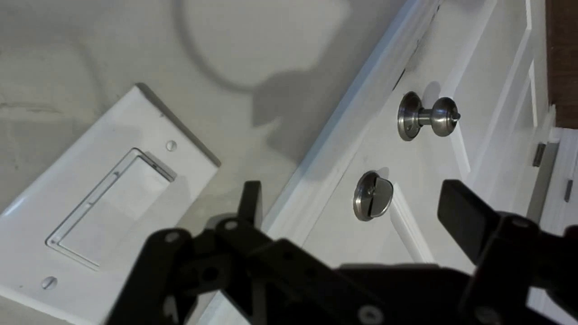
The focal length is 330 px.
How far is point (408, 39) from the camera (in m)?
0.409
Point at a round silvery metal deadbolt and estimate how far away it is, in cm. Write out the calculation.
Position in the image: (380, 197)
Endpoints: (364, 221), (380, 176)
Span in the image = sqrt((380 - 364)^2 + (221 - 176)^2) = 48 px
Actual span ≈ 5.9 cm
Depth = focal length * actual span / span in the image = 330 * 5.9 / 48 = 40.6 cm
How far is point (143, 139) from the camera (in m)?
0.198
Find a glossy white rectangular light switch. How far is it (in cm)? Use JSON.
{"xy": [113, 208], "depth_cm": 18.9}
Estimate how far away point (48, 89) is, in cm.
16.8
